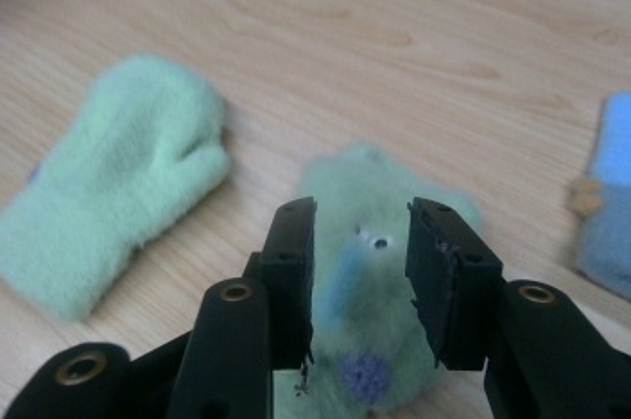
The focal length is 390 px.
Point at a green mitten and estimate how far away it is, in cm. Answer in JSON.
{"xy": [138, 162], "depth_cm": 15.9}
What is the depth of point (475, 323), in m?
0.070
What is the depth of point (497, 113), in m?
0.189
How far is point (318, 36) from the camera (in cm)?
21.9
